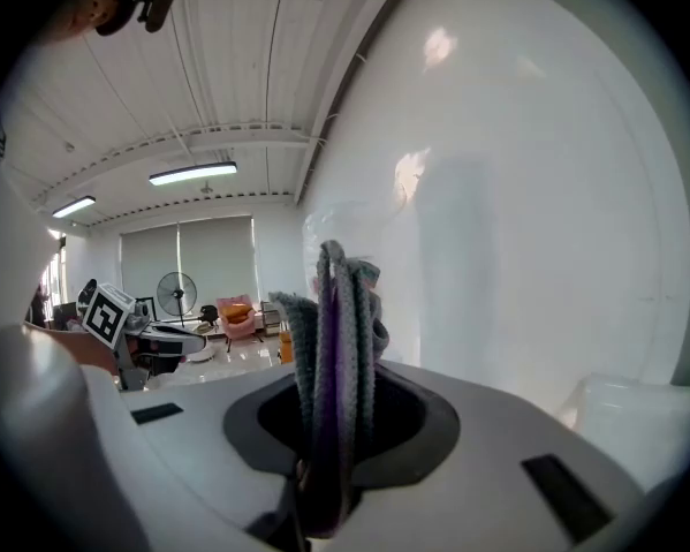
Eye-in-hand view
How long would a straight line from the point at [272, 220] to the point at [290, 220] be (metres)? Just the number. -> 0.40
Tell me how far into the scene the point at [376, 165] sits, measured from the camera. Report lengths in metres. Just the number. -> 0.98
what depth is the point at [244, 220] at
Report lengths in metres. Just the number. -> 3.37
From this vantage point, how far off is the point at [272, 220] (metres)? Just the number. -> 3.47
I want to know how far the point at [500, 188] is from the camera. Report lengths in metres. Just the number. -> 0.38
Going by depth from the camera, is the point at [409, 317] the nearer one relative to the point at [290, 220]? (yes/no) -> Yes.
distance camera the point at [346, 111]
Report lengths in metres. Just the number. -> 1.23
